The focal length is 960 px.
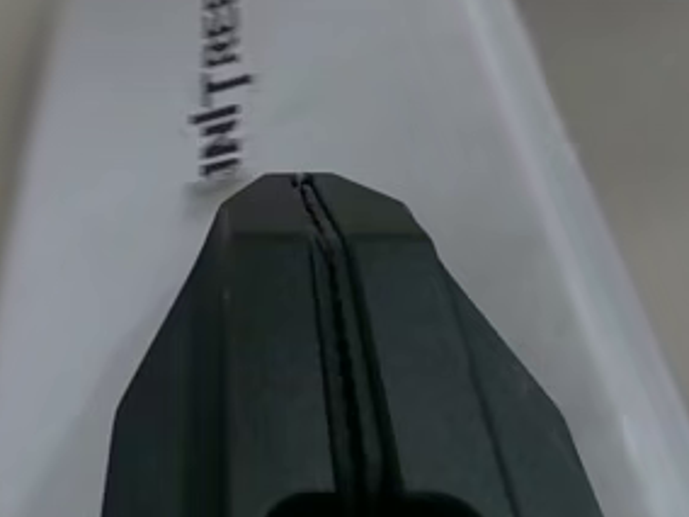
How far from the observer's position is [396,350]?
0.223ft

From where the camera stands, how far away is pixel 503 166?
0.362 feet

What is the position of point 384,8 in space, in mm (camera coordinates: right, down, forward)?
(6, -36, 137)

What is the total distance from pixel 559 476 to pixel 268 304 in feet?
0.07

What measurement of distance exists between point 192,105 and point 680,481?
77 millimetres

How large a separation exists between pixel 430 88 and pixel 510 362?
0.195ft

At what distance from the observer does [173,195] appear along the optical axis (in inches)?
4.73

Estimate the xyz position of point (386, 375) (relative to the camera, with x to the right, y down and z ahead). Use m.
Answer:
(0.003, 0.008, 0.066)

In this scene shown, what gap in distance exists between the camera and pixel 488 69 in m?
0.12

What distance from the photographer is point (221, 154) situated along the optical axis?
0.400ft

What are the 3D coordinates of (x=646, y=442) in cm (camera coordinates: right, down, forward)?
(2.6, 1.6, 8.8)

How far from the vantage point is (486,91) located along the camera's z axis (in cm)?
12.1

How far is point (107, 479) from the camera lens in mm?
64

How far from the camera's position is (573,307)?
9.4 centimetres

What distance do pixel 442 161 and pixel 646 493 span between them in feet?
0.14

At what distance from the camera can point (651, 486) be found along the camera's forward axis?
0.282 feet
